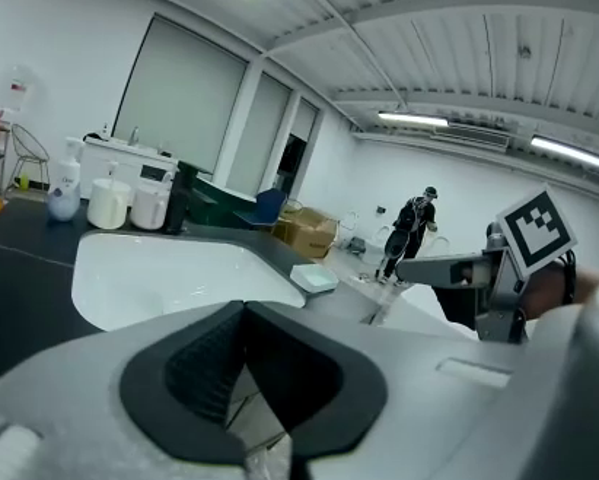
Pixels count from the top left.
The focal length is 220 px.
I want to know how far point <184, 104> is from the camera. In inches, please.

91.2

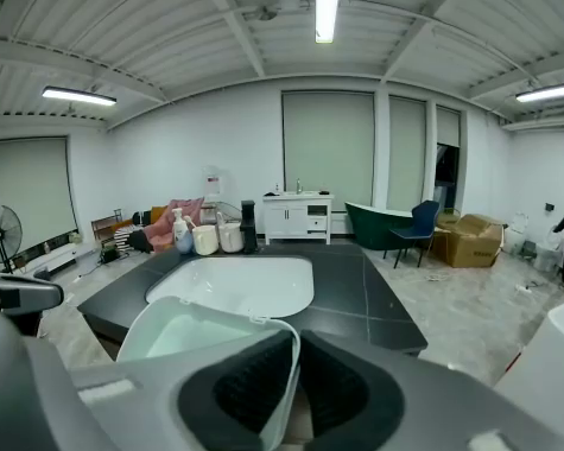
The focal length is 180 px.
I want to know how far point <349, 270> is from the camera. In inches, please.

18.5

